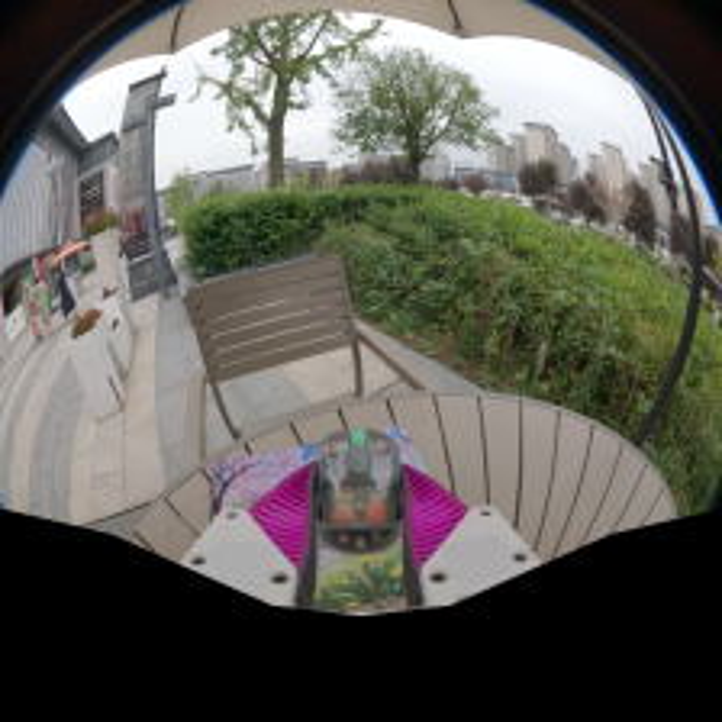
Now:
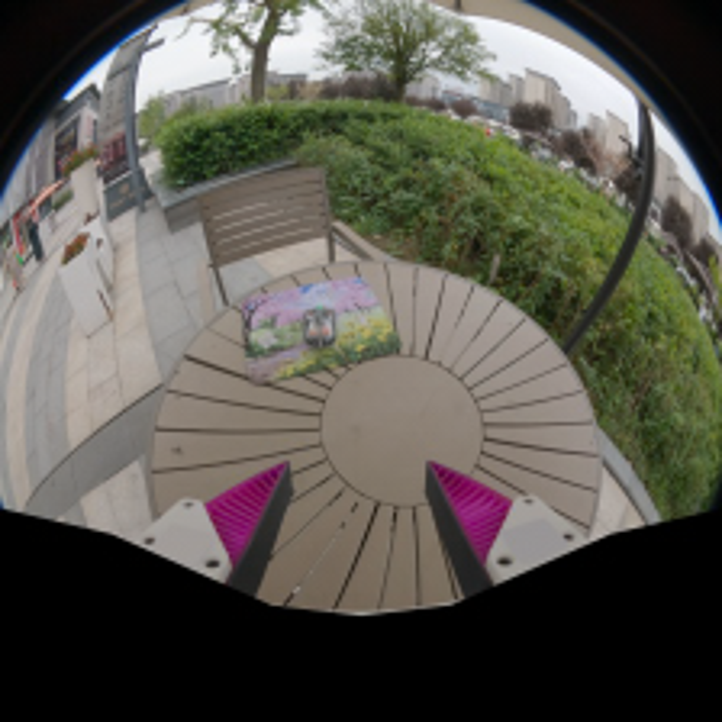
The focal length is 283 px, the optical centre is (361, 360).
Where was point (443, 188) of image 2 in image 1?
[476, 272]
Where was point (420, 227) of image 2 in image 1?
[456, 320]
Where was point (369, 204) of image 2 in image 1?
[398, 299]
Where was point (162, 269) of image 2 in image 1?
[179, 364]
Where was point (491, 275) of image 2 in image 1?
[538, 366]
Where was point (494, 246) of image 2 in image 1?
[539, 332]
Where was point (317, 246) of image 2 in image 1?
[345, 349]
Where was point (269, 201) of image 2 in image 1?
[275, 300]
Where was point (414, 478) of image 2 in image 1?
out of view
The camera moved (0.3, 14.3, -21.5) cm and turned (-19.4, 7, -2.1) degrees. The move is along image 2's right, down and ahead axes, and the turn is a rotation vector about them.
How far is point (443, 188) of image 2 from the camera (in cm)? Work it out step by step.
Same point in image 1: (476, 272)
Lens distortion: too large to triangulate
Depth by eye ≈ 176.9 cm
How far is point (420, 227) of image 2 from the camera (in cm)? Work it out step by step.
Same point in image 1: (456, 320)
Lens distortion: too large to triangulate
Depth by eye ≈ 200.1 cm
